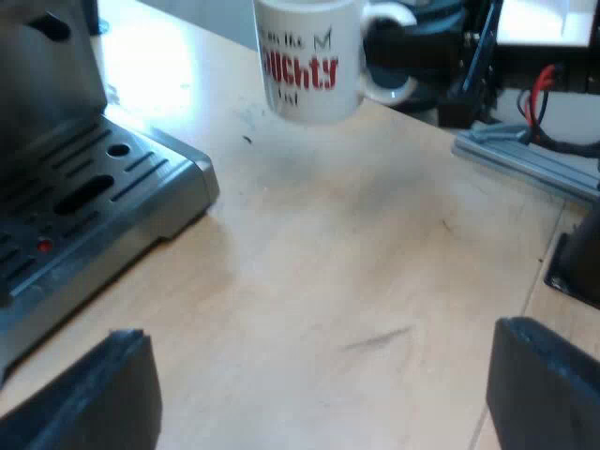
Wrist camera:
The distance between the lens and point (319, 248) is 52.0 cm.
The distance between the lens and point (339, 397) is 42.1 cm.
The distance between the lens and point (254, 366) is 43.0 cm.
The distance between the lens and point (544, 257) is 54.9 cm.
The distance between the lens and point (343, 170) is 60.1 cm.
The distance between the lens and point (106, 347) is 10.6 cm.
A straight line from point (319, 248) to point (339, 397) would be 14.7 cm long.
